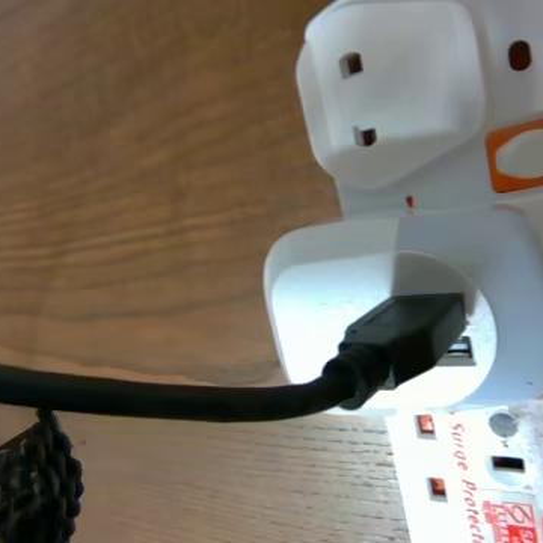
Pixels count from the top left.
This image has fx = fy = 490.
Q1. How much more forward travel do the fingers need to be level with the plug at (388, 62), in cm?
A1. 6.6

Q2. Are the gripper and the plug at (388, 62) aligned to within 4 cm? True or false?
A2. false

